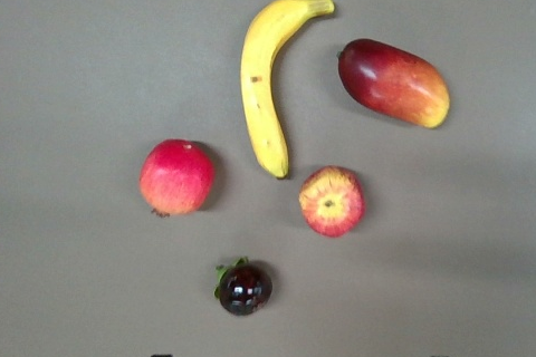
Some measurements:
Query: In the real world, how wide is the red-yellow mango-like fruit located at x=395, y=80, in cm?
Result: 6.3 cm
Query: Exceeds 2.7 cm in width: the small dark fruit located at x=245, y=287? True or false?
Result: true
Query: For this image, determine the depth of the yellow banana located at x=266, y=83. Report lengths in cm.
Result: 44.1 cm
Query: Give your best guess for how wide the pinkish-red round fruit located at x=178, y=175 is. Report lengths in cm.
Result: 7.5 cm
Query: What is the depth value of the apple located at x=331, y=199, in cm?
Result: 43.5 cm
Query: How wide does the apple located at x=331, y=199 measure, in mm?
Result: 66 mm
